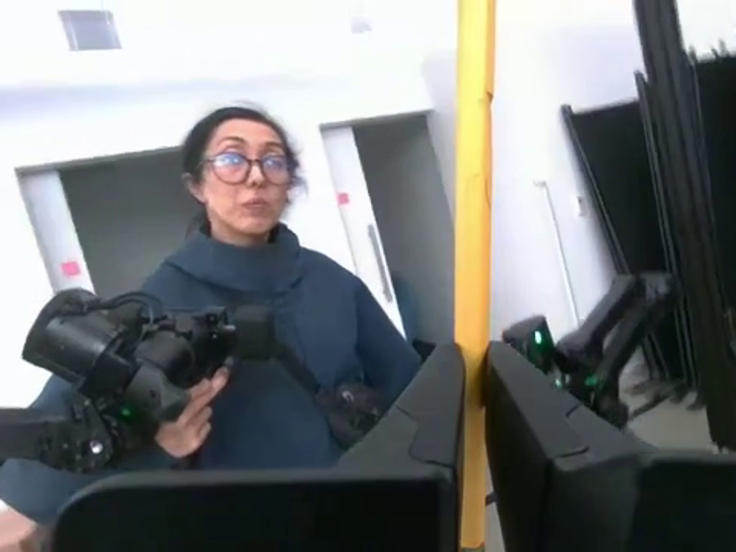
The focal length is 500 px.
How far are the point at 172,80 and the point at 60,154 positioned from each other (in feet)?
2.497

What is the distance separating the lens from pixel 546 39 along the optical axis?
10.591 ft

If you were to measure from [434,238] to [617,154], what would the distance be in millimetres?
1758

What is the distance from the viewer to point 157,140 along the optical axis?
123.35 inches

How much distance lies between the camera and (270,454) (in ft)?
2.484

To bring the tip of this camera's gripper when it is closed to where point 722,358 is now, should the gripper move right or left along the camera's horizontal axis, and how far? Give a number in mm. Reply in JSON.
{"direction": "right", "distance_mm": 419}

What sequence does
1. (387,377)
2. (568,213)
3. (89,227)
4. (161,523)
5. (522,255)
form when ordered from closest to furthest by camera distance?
1. (161,523)
2. (387,377)
3. (89,227)
4. (568,213)
5. (522,255)

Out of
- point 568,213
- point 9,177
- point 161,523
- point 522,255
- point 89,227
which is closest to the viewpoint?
point 161,523

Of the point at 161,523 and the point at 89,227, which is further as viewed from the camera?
the point at 89,227

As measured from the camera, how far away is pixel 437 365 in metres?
0.090

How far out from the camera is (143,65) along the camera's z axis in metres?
3.065

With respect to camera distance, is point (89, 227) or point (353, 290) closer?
point (353, 290)

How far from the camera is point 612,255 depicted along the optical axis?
328.7 cm

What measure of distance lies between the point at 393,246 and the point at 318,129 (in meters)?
1.143

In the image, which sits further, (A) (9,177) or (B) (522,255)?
(B) (522,255)

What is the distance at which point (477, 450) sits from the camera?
93mm

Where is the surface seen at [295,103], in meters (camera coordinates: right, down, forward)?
(-0.497, -1.207, 3.546)

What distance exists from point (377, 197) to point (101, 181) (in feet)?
6.426

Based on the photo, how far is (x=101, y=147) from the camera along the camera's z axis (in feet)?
9.833

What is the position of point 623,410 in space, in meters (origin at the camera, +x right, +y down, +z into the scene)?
(0.441, 0.232, 0.811)

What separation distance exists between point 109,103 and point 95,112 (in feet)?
0.303

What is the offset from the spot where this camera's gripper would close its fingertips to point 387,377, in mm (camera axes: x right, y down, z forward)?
(12, 153, 729)

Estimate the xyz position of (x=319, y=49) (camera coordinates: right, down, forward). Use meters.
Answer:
(-0.336, -1.625, 3.616)

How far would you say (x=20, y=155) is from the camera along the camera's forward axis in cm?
282.1

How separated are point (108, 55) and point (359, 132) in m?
1.766

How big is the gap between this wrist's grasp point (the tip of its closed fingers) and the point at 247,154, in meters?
0.660

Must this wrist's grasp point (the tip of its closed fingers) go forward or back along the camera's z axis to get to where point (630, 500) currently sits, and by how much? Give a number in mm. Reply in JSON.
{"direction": "back", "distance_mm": 69}
